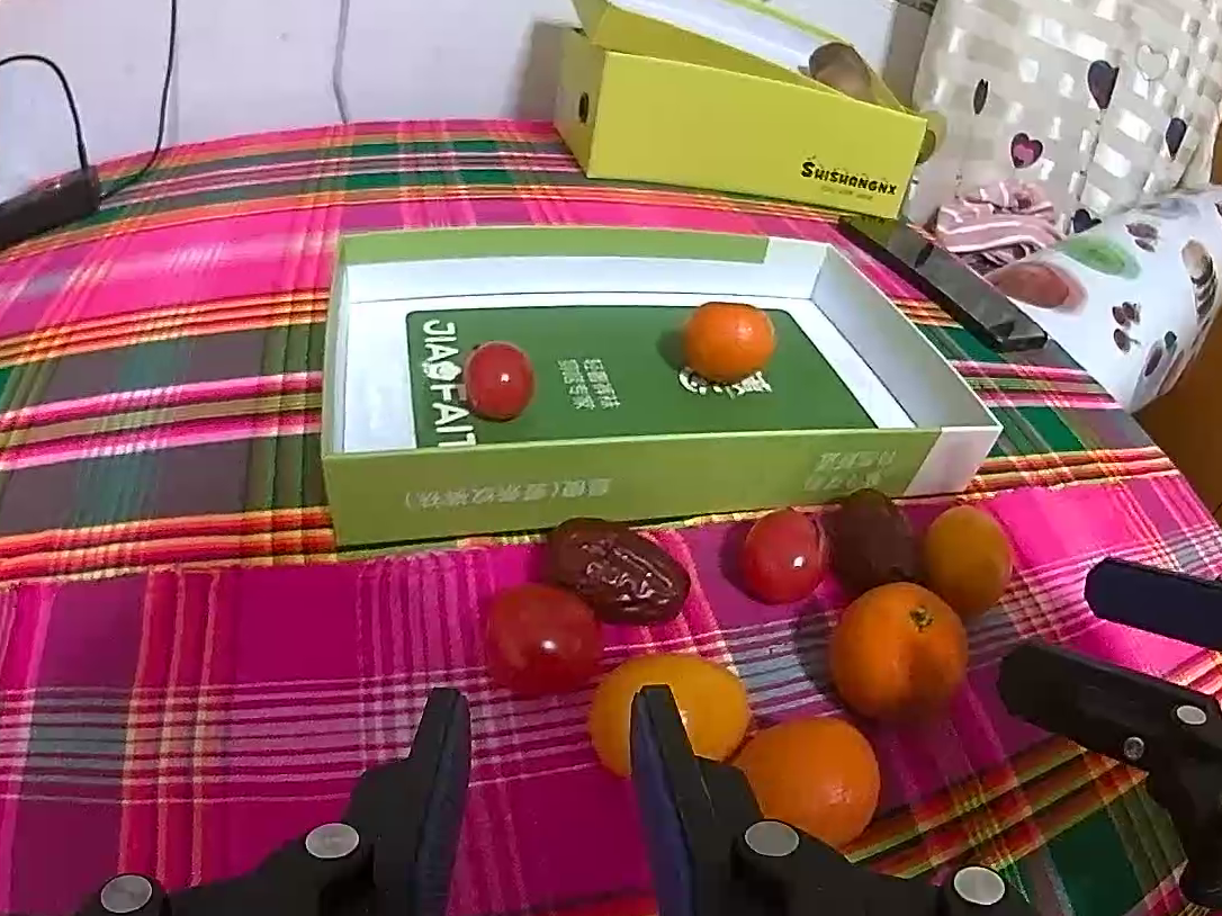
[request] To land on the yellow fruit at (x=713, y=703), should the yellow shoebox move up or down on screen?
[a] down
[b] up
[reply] [a]
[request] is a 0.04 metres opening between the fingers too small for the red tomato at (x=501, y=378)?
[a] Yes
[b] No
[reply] [b]
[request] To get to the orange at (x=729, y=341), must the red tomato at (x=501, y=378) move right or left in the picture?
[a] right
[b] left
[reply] [a]
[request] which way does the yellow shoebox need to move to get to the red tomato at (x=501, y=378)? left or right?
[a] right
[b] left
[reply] [b]
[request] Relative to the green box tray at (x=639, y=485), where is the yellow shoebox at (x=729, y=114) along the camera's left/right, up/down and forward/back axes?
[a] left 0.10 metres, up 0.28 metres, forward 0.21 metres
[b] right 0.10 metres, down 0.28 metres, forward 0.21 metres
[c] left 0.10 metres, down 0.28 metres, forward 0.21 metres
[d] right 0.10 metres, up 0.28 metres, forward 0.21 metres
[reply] [d]
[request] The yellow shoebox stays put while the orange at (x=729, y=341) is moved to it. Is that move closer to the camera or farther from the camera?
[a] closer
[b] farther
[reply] [b]
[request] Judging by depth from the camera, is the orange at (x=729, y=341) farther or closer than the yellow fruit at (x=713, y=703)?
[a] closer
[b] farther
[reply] [b]
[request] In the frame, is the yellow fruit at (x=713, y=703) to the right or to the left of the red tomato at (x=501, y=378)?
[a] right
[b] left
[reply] [a]
